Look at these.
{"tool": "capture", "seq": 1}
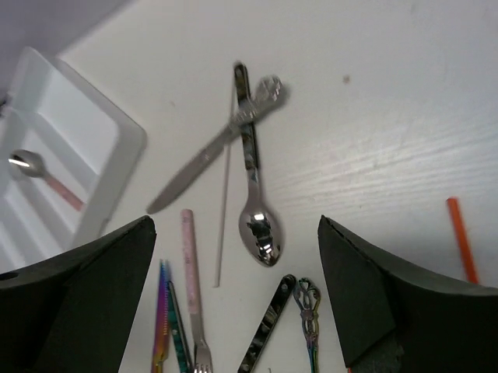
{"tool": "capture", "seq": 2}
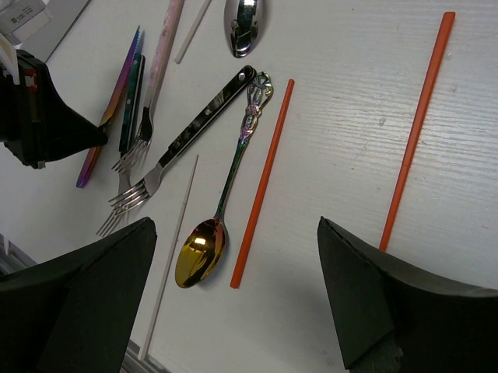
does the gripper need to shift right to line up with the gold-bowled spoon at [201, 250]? No
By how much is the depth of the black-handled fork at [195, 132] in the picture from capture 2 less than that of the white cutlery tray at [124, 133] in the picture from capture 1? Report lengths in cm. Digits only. 7.0
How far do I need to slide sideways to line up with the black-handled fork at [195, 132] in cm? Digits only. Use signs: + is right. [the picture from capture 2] -4.6
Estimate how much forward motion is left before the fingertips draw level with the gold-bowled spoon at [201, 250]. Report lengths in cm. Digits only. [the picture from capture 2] 4.6
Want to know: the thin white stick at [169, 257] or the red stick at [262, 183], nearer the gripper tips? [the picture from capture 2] red stick
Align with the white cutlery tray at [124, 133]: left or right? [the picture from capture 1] left
